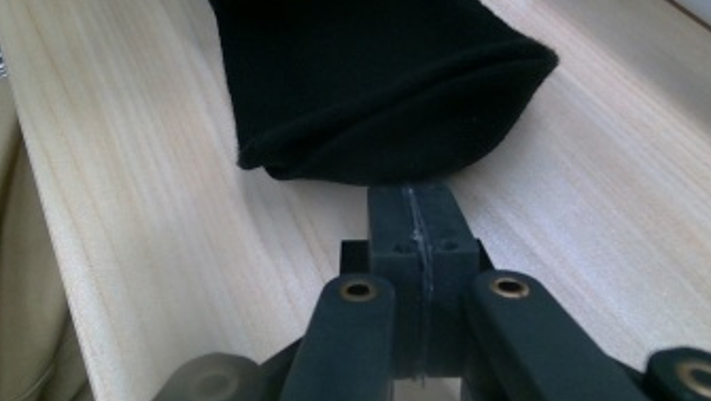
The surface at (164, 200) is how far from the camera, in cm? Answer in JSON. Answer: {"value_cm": 12.8}
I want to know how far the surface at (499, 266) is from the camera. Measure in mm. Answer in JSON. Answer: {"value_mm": 109}
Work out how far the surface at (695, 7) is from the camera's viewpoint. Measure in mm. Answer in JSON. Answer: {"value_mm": 130}
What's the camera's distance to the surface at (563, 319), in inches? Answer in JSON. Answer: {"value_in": 2.4}
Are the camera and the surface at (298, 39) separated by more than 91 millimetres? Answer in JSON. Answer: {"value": true}
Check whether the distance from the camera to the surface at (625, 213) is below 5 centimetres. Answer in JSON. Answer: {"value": false}
